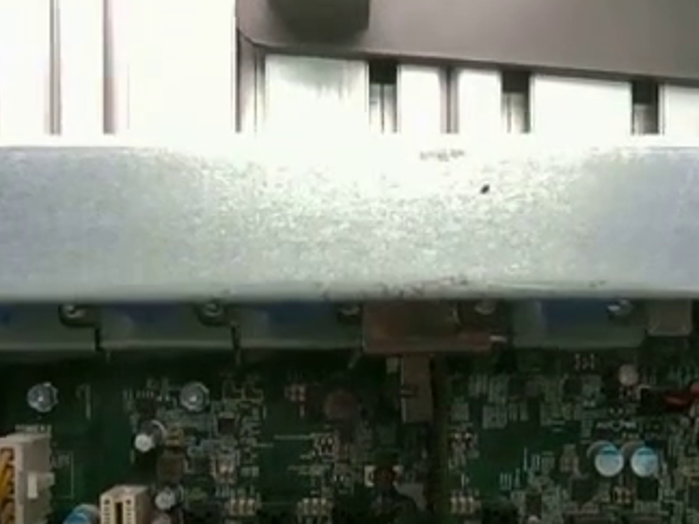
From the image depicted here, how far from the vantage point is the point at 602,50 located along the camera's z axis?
10.10 inches

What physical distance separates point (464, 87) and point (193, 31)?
82 millimetres

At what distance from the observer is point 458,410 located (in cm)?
23.2

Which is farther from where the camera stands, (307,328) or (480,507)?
(480,507)

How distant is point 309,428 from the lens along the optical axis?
233 millimetres

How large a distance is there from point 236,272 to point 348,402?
151 mm

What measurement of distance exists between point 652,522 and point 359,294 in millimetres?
172

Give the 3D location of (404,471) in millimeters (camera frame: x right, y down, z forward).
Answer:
(15, 58, 231)

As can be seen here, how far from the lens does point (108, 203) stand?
88mm

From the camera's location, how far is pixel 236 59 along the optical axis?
0.862 ft

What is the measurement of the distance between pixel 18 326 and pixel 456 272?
74 mm

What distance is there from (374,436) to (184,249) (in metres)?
0.15

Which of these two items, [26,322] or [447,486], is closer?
[26,322]

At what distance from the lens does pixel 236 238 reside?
0.09 meters

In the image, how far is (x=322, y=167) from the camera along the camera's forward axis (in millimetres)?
87

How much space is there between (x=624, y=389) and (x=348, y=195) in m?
0.17

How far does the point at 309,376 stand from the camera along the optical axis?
235mm

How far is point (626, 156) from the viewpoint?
87mm

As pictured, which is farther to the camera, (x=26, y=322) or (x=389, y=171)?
(x=26, y=322)

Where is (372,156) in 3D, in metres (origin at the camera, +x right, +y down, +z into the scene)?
(0.002, -0.010, 0.087)

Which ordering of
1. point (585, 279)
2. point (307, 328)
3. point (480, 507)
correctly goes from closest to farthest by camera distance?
point (585, 279)
point (307, 328)
point (480, 507)

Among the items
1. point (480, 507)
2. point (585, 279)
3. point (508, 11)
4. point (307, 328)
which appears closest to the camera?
point (585, 279)

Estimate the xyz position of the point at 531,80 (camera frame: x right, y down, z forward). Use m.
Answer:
(0.055, -0.054, 0.261)
